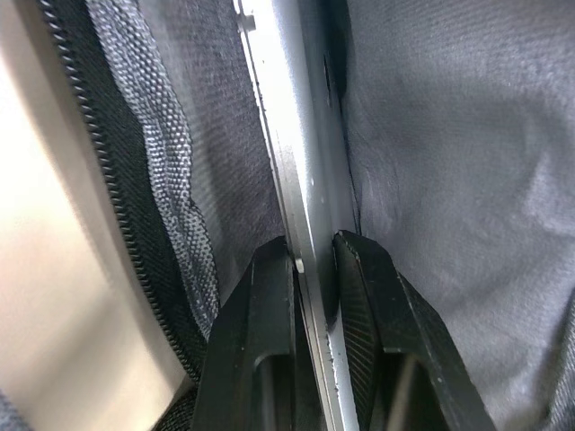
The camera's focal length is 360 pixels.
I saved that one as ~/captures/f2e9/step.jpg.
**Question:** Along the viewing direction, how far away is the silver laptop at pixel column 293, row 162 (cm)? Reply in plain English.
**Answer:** The silver laptop at pixel column 293, row 162 is at a depth of 7.3 centimeters.

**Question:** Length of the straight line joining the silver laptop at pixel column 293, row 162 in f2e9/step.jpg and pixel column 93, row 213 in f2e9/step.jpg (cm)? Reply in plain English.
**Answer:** The straight-line distance between the silver laptop at pixel column 293, row 162 in f2e9/step.jpg and pixel column 93, row 213 in f2e9/step.jpg is 4.4 centimeters.

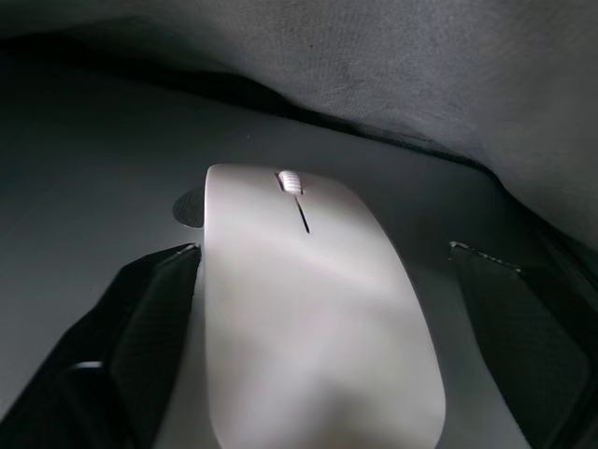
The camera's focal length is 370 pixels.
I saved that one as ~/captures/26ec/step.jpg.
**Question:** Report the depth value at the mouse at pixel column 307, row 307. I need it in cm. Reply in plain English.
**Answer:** From the look of it, the mouse at pixel column 307, row 307 is 8.7 centimeters from the camera.

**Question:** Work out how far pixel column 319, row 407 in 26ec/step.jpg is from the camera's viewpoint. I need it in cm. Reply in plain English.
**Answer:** The camera sees pixel column 319, row 407 in 26ec/step.jpg at a depth of 7.4 centimeters.

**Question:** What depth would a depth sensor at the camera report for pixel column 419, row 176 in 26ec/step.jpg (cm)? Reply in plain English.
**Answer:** The estimated depth of pixel column 419, row 176 in 26ec/step.jpg from the camera is 18.4 centimeters.

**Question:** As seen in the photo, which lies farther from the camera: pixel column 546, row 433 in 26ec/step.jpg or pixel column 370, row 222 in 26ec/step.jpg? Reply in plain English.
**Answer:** In terms of distance to the camera, between pixel column 546, row 433 in 26ec/step.jpg and pixel column 370, row 222 in 26ec/step.jpg the larger belongs to pixel column 370, row 222 in 26ec/step.jpg.

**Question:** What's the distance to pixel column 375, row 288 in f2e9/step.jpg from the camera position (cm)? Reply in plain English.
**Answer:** Measured from the camera, pixel column 375, row 288 in f2e9/step.jpg is 6.9 centimeters away.

